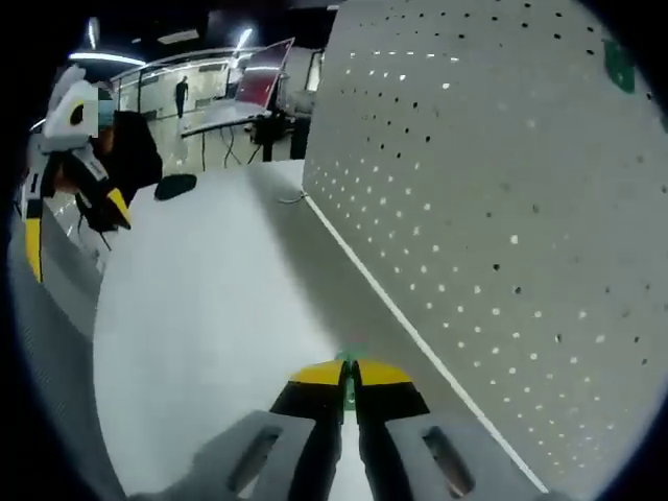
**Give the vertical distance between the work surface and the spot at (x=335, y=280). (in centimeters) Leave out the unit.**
0.0

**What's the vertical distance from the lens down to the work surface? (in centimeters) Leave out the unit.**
20.2

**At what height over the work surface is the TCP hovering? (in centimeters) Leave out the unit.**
8.0

